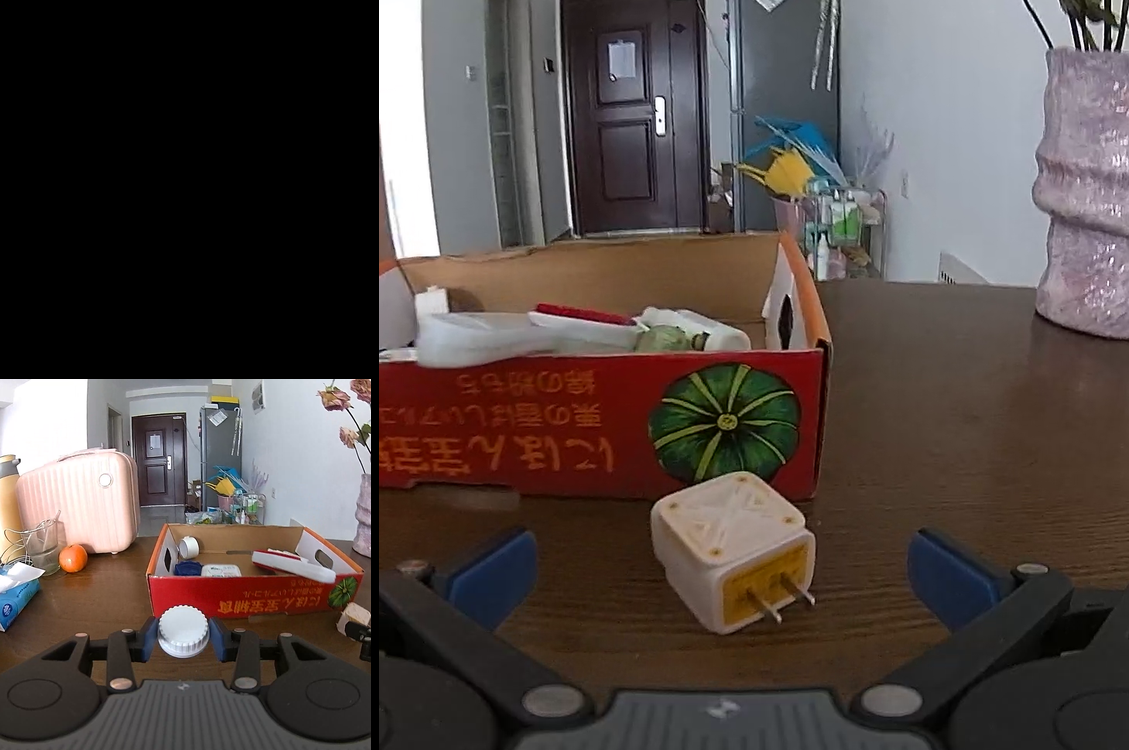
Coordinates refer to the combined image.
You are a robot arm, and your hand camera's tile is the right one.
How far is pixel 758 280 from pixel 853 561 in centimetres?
26.3

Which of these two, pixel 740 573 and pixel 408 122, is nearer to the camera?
pixel 740 573

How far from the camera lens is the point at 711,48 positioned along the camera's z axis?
4.033 m

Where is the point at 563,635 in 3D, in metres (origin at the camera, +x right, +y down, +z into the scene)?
(-0.063, 0.087, 0.171)

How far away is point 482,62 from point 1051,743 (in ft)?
12.002

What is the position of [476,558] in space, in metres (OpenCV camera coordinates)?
(-0.054, 0.035, 0.098)

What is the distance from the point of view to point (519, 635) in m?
0.169

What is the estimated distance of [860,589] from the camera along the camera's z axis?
193 mm

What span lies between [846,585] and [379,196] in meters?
0.569

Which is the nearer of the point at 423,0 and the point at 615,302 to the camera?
the point at 615,302

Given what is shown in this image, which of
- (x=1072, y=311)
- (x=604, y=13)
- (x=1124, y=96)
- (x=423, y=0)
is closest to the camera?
(x=1124, y=96)

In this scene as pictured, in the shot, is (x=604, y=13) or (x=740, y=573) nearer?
(x=740, y=573)

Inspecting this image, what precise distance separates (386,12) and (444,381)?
293.2 cm

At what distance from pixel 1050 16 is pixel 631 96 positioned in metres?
4.076

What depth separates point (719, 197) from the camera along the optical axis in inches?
164.72

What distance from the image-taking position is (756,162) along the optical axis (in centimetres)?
270.5

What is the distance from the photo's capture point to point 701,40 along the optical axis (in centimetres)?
400.3

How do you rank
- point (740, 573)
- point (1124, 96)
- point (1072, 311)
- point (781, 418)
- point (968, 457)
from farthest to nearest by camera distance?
point (1072, 311)
point (1124, 96)
point (968, 457)
point (781, 418)
point (740, 573)

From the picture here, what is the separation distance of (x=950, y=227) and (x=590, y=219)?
12.577 feet

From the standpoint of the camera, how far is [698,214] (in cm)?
461.3

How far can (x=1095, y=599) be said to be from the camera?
7.7 cm

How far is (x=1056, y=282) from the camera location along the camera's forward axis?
44.9 cm

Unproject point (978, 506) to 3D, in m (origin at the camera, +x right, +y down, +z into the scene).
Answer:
(0.099, 0.056, 0.236)
